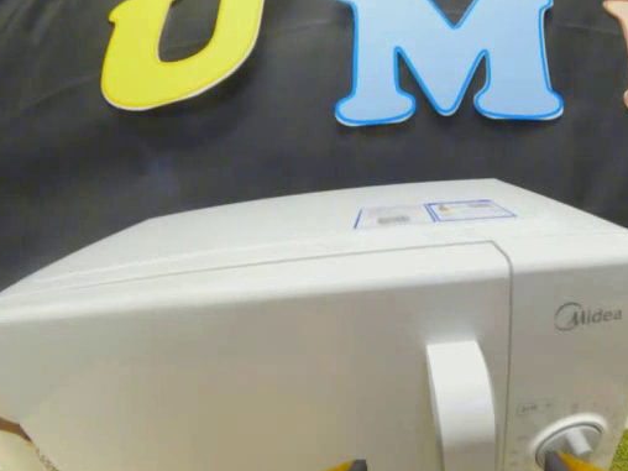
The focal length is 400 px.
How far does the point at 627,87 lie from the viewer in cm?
46.6

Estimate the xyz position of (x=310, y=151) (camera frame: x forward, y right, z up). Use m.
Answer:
(0.575, -0.011, 0.139)

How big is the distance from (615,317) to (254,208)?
0.299m

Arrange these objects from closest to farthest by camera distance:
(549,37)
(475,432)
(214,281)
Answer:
1. (475,432)
2. (214,281)
3. (549,37)

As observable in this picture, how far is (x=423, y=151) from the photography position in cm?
55.0

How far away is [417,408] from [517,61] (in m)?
0.586

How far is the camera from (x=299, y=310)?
0.481 ft

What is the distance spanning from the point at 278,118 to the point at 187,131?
5.77 inches

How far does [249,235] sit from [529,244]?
154 millimetres

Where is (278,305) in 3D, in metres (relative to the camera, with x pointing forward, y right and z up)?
(0.147, -0.014, -0.029)

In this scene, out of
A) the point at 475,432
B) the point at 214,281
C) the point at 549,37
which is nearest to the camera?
the point at 475,432

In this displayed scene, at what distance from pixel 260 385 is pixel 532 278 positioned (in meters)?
0.122

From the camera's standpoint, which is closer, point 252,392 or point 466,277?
point 466,277

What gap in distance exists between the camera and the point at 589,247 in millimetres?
128

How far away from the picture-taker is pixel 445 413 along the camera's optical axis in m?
0.117

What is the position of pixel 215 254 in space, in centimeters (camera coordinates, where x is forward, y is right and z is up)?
(19.9, -5.1, -0.9)

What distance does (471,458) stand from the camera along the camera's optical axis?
0.115m

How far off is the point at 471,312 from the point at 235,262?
10.6cm

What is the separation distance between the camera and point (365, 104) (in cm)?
55.2

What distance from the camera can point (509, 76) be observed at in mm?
506

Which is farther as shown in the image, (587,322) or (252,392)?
(252,392)

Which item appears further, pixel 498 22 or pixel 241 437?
pixel 498 22

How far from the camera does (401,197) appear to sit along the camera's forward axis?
306 mm
